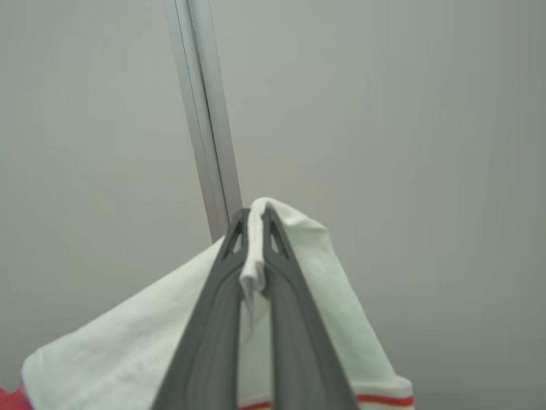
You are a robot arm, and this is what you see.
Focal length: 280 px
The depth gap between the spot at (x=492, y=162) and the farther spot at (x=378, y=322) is 93 millimeters.
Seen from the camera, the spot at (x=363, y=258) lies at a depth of 491 millimeters.
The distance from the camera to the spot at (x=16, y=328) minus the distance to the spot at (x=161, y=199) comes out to 126 millimeters.
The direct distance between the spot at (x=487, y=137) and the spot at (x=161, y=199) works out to 537 millimeters.
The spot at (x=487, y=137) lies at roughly 420 millimeters from the camera.
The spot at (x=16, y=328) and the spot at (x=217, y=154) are 673 millimeters apart.
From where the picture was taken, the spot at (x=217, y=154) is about 470 millimeters away.
